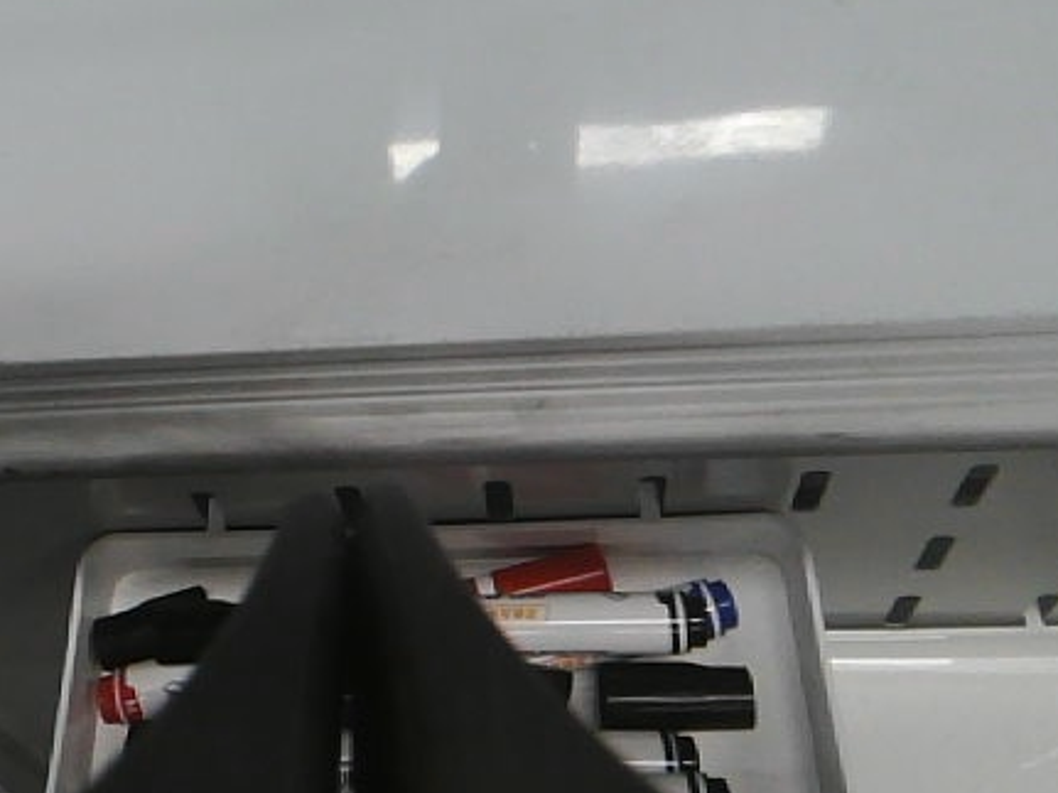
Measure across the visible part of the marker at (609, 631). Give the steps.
True size ≈ 1.5 cm
Opposite edges: (606, 592), (611, 653)
Size in the image = √((611 - 606)² + (653 - 592)²) = 61 px
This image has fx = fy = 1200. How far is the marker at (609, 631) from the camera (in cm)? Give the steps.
Distance from the camera = focal length · true size / size in the image = 1200 · 1.5 / 61 = 29.5 cm
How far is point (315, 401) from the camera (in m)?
0.20
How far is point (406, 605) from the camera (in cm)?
9.0
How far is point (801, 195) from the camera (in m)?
0.18
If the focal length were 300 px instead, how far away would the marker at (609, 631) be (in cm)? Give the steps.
Distance from the camera = focal length · true size / size in the image = 300 · 1.5 / 61 = 7.4 cm
